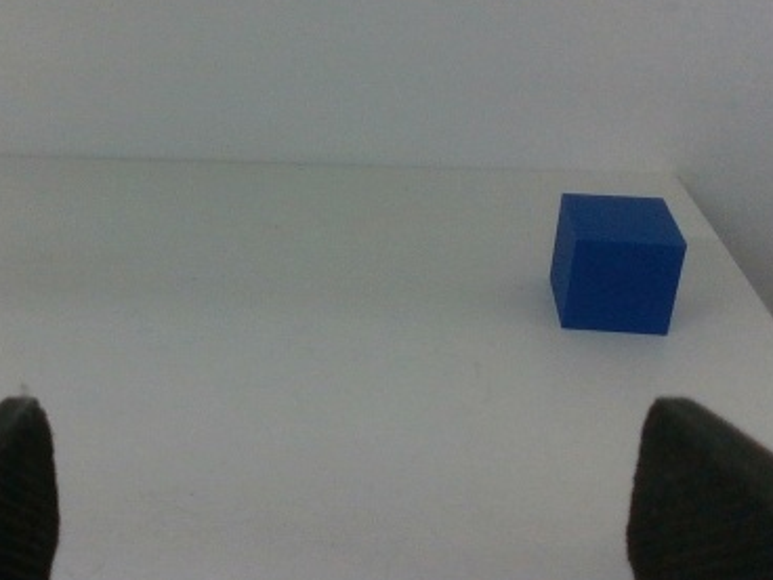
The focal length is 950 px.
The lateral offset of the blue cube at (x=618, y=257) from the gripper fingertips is 5.7 in to the right.
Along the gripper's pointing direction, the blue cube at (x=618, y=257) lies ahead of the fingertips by 12.5 in.
